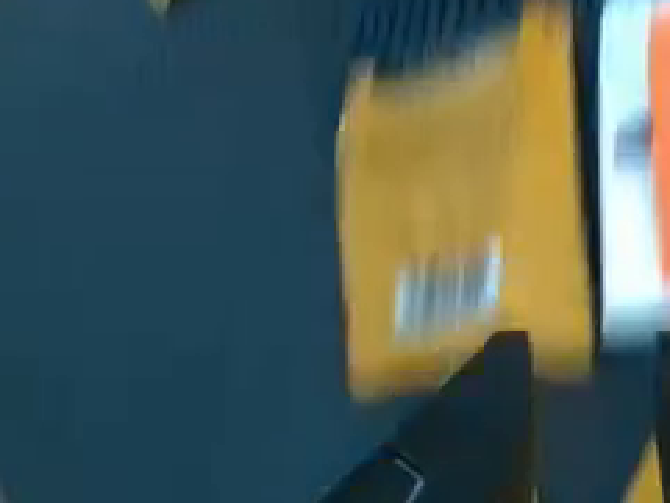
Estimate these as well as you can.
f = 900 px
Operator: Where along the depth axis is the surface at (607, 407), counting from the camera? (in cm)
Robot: 16.8 cm
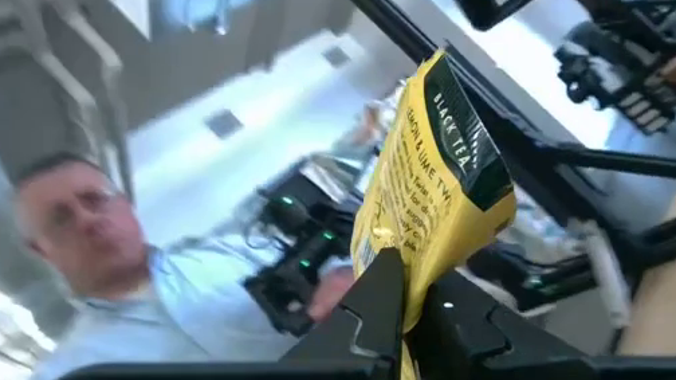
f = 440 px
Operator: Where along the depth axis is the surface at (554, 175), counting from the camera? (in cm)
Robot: 60.8 cm
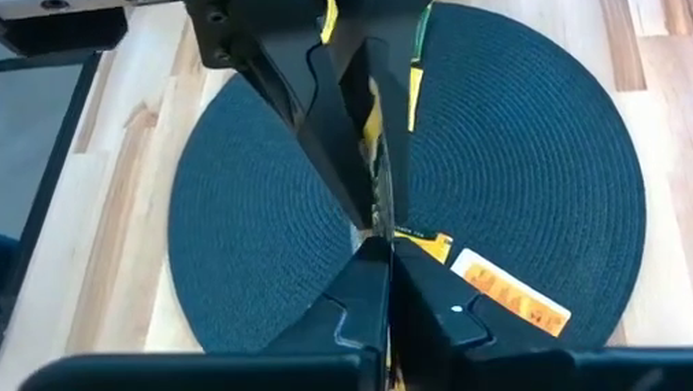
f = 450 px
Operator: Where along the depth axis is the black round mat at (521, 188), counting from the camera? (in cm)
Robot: 33.7 cm
